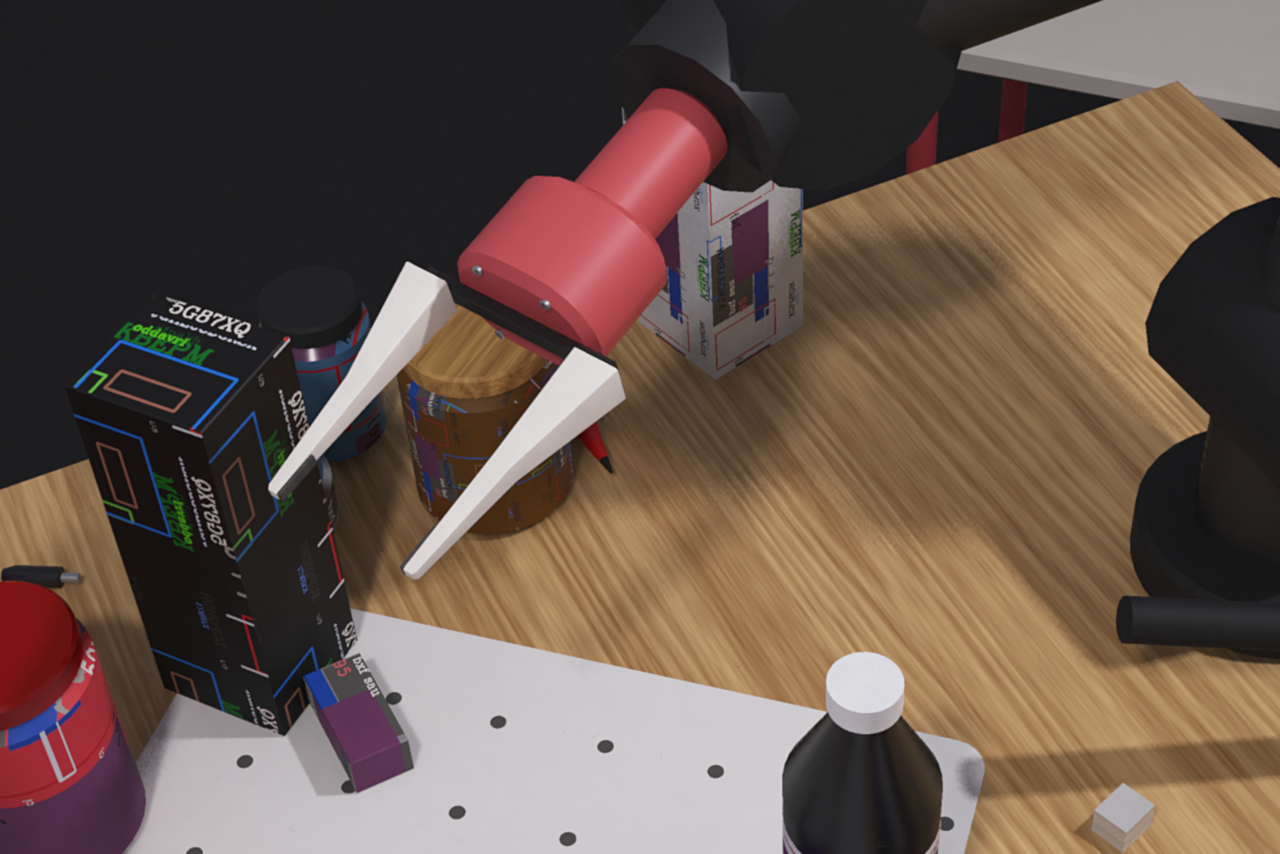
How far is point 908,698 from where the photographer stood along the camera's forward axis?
1093 mm

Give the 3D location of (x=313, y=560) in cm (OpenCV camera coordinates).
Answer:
(-16.2, 6.6, 107.0)

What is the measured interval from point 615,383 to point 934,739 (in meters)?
0.331

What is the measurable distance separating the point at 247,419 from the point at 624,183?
0.221 metres

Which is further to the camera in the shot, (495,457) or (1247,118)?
(1247,118)

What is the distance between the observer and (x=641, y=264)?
85.7 cm

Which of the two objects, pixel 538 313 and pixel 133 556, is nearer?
pixel 538 313

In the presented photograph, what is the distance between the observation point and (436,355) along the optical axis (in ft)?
3.676

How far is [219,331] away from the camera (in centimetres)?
99.2

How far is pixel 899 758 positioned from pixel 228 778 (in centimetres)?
38.7

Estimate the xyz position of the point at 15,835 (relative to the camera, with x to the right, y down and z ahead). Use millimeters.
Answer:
(-289, 189, 1000)

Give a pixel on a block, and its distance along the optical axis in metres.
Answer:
[1122, 817], 1.015 metres

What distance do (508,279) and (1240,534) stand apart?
441mm

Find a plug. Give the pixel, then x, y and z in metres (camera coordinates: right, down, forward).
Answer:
[40, 575], at (-0.325, 0.080, 1.171)

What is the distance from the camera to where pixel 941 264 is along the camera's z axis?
1332mm

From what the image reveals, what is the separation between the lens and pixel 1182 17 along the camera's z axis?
6.412ft

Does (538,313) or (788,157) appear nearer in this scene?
(538,313)

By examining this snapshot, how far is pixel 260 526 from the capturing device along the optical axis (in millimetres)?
1014

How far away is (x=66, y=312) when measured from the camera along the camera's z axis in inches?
96.66
